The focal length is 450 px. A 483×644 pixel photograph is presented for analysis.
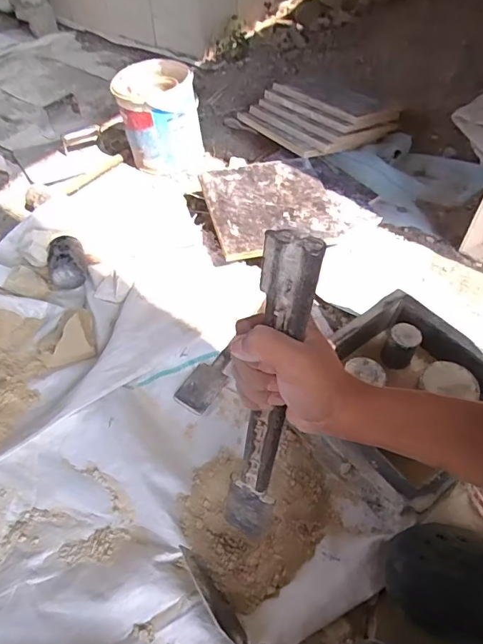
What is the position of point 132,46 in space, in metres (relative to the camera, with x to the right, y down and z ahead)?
(-0.340, -0.858, 1.413)

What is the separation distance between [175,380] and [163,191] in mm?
479

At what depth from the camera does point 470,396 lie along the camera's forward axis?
23.12 inches

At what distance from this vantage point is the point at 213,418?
70.1 cm

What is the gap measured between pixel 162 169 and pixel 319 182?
36.3 centimetres

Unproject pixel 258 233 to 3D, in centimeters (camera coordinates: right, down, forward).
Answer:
(3.1, -16.5, 84.5)

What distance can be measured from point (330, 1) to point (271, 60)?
355mm

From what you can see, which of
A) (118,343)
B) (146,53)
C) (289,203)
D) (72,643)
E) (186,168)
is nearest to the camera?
(72,643)

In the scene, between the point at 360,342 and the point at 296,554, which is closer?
the point at 296,554

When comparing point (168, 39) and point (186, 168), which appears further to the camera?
point (168, 39)

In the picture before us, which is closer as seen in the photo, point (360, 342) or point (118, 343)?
point (360, 342)

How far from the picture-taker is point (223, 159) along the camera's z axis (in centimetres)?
108.2

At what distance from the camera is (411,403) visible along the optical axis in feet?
1.062

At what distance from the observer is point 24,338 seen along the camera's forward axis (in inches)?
31.68

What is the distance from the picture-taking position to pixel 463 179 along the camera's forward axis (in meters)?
1.016

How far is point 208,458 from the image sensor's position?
0.669 meters

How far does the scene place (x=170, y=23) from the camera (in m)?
1.315

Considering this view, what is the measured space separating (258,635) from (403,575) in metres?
0.178

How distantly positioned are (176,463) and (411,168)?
0.830 m

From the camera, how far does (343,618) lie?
1.740ft

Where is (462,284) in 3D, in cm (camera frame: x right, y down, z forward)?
(41.0, -6.9, 83.9)

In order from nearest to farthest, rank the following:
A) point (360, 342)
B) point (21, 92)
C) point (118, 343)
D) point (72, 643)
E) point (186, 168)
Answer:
point (72, 643)
point (360, 342)
point (118, 343)
point (186, 168)
point (21, 92)

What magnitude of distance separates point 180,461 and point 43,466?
199 mm
